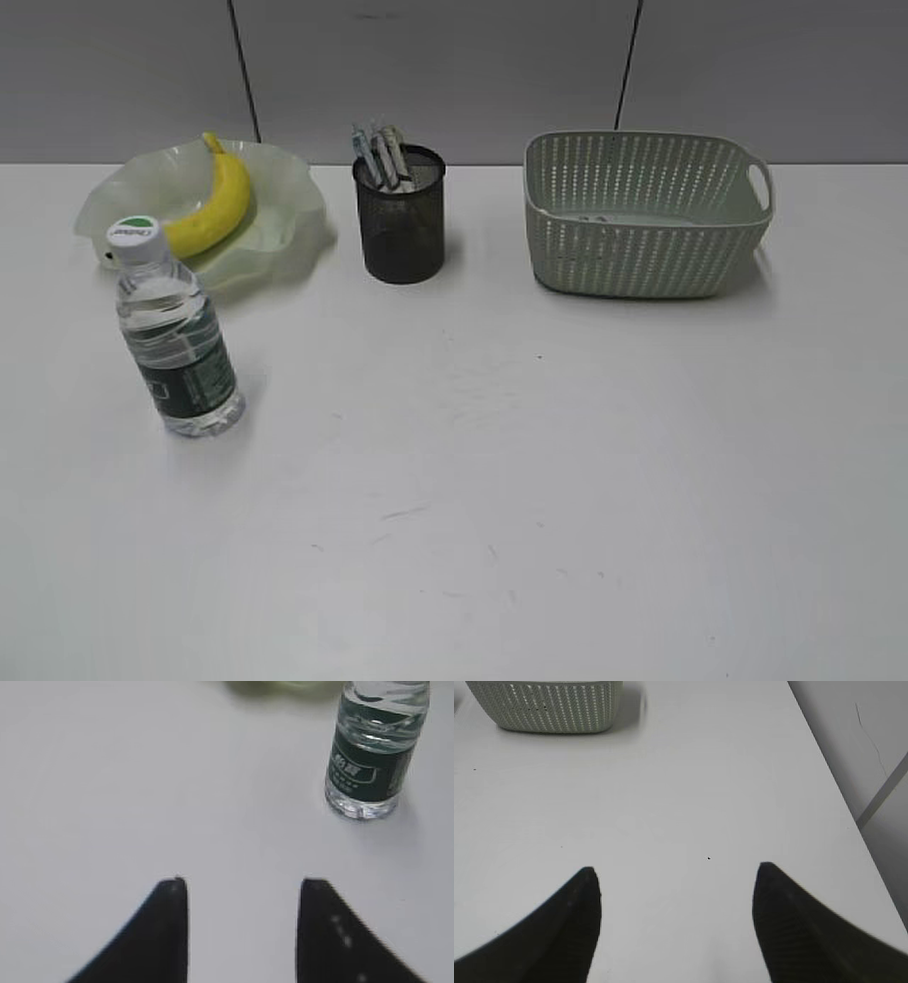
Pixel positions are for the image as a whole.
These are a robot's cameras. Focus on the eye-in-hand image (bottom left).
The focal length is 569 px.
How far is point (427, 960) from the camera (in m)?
0.37
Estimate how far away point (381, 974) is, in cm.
8.1
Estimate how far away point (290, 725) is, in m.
0.53
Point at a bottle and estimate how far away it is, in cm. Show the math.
Position in the image: (378, 731)
Opposite edges: (340, 695), (424, 723)
Apparent span = √((424 - 340)² + (723 - 695)²) = 89 px
Real span ≈ 5.8 cm
Depth = focal length × real span / apparent span = 569 × 5.8 / 89 = 37.1 cm
